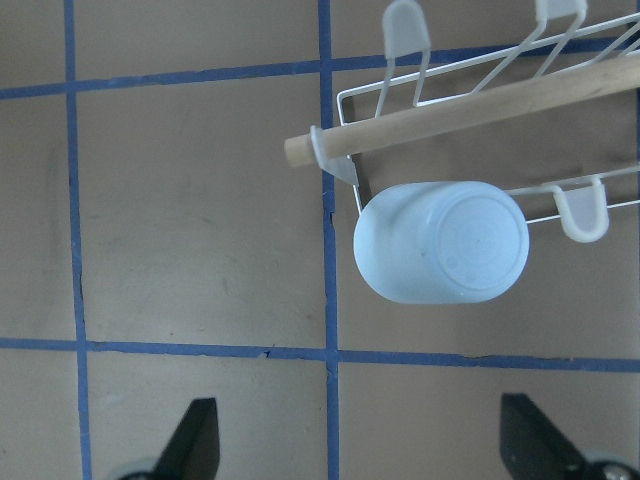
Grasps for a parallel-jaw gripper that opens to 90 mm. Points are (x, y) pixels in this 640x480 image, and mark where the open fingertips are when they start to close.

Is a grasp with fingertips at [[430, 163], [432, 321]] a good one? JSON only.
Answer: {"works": true}

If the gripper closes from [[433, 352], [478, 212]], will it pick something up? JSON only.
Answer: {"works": false, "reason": "finger_hits_object"}

